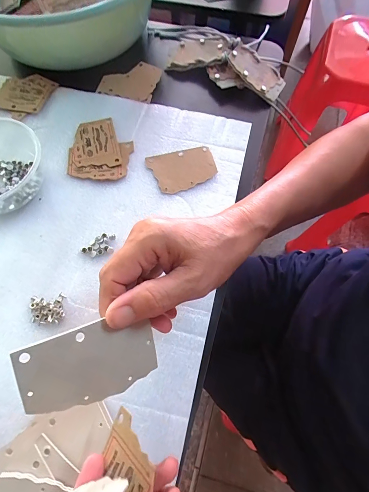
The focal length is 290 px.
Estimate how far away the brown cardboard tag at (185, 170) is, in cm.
33.9
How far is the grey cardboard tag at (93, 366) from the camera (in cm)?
18.4
